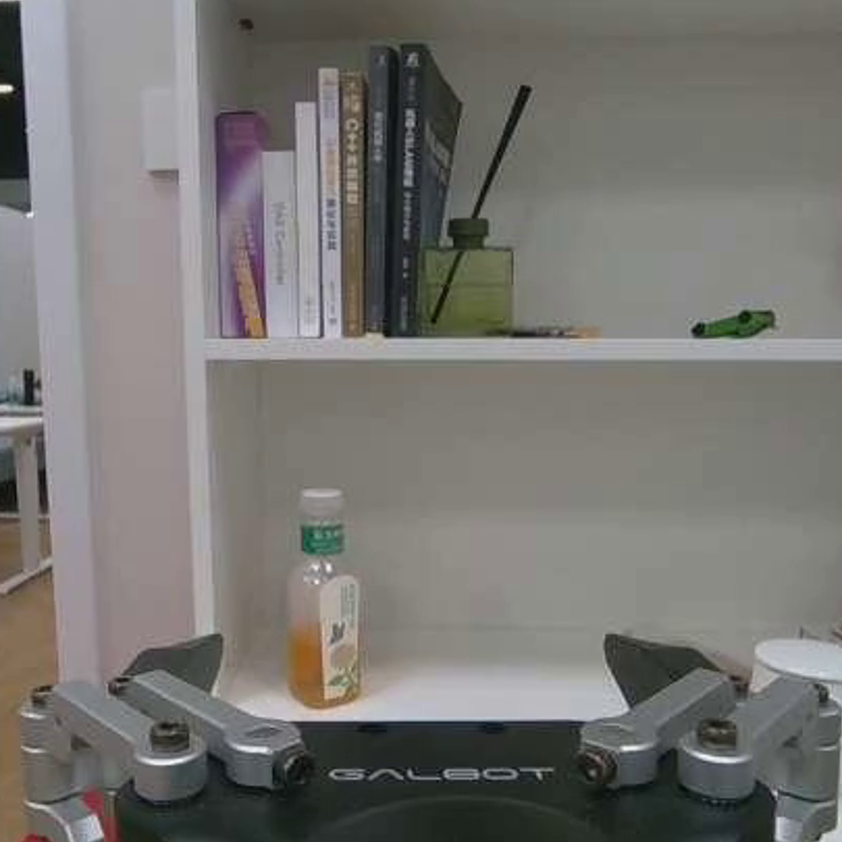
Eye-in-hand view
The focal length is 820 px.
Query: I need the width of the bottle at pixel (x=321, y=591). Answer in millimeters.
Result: 67 mm
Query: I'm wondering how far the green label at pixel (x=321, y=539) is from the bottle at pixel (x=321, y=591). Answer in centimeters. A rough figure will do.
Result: 5 cm
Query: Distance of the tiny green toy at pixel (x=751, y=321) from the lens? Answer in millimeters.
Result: 816 mm
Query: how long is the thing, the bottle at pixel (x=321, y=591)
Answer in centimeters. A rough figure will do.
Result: 21 cm
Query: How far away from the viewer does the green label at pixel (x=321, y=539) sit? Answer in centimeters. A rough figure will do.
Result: 77 cm
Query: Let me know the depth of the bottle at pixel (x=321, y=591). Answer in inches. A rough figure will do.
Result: 30 in
